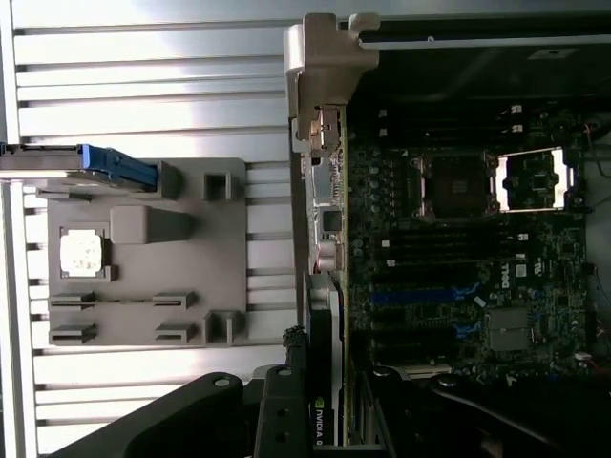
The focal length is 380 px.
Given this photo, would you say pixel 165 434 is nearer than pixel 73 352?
Yes

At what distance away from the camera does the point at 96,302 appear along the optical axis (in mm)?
396

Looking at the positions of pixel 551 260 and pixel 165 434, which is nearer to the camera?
pixel 165 434

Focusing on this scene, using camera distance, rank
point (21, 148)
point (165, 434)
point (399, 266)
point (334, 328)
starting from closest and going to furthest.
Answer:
point (165, 434) < point (334, 328) < point (21, 148) < point (399, 266)

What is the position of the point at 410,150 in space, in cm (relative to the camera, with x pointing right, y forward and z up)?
(11.5, 40.4, 9.0)

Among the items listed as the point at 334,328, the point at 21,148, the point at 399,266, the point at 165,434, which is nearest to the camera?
the point at 165,434

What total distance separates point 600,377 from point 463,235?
22.0cm

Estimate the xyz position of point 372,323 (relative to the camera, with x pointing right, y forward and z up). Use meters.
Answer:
(0.074, 0.408, -0.098)

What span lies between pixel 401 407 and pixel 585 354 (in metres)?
0.44

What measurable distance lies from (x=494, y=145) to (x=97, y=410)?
1.745 ft

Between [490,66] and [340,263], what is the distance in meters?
0.27

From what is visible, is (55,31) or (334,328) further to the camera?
(55,31)

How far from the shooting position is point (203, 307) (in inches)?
16.41

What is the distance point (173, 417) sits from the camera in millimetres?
84

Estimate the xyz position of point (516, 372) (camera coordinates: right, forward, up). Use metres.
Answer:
(0.236, 0.413, -0.154)

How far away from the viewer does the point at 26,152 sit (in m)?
0.26

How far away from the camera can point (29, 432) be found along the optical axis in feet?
1.39

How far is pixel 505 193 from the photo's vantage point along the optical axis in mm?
394

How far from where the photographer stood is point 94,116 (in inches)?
16.47

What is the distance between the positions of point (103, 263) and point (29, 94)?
0.21 meters

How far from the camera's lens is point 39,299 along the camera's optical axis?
1.385ft

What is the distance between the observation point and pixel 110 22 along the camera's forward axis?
1.363 ft

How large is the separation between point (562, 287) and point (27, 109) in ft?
2.07
